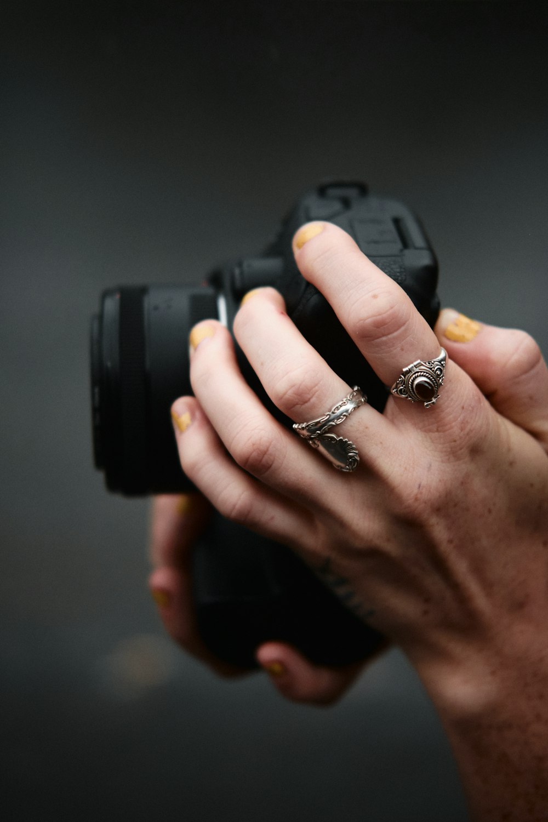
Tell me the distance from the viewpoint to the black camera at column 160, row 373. 25.1 cm
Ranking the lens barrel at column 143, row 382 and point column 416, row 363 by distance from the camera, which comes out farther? the lens barrel at column 143, row 382
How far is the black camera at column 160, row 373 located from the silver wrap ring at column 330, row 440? 7.6 cm
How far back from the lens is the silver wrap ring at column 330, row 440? 20.1 cm
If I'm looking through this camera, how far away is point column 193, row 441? 22.6 cm
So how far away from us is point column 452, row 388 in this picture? 20.1 cm
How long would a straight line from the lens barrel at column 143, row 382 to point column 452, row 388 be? 10.5 cm
